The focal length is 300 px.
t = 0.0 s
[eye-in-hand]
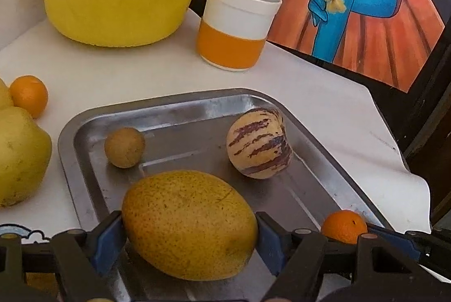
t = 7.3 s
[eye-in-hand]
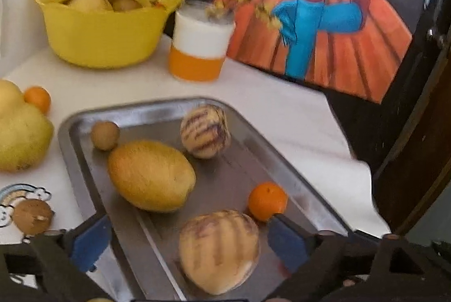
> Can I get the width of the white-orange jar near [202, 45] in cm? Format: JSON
{"result_cm": 7.7}
